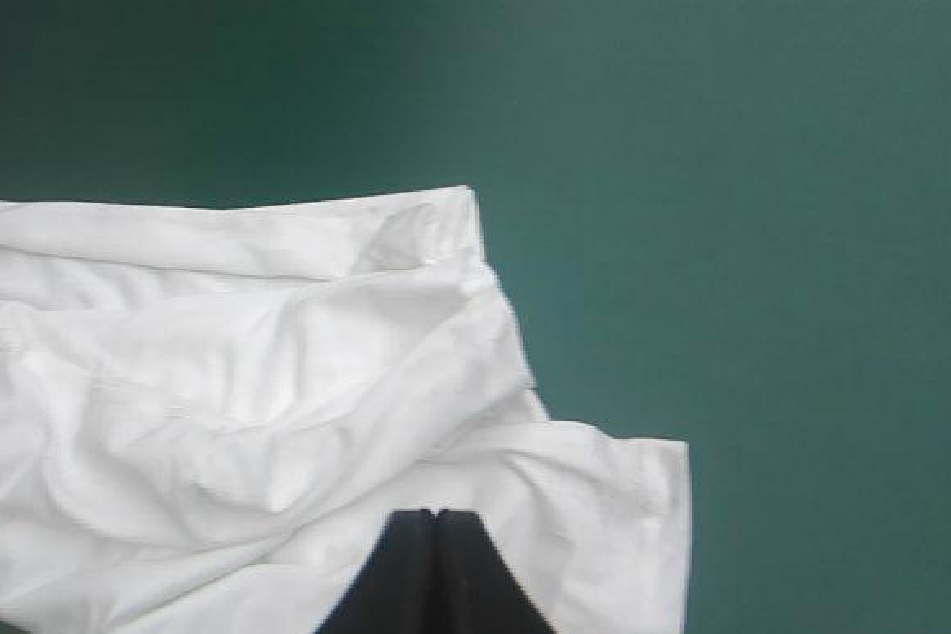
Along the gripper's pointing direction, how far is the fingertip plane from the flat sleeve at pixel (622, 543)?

The flat sleeve at pixel (622, 543): 21.4 cm.

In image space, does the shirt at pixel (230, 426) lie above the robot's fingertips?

Yes.

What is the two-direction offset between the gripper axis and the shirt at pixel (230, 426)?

In the gripper's own frame, pointing the fingers straight at the shirt at pixel (230, 426) calls for a shift of 9.9 cm to the left and 10.3 cm down.

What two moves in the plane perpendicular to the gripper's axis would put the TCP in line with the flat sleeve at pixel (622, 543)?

Go 8.8 cm to the right and 13.8 cm down.

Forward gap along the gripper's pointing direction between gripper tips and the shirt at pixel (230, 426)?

Roughly 26.2 cm ahead of the tips.

